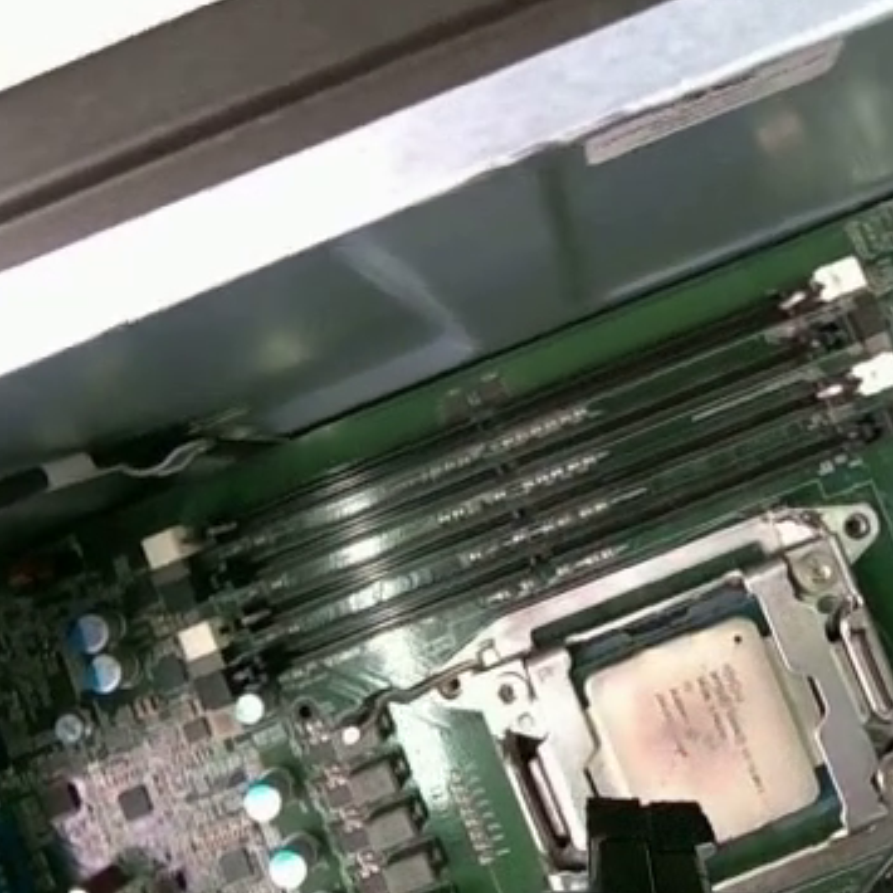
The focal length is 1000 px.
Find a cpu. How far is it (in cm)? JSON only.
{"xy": [705, 715], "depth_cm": 20.6}
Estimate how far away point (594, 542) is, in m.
0.21
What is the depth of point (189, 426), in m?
0.19
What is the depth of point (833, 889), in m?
0.21
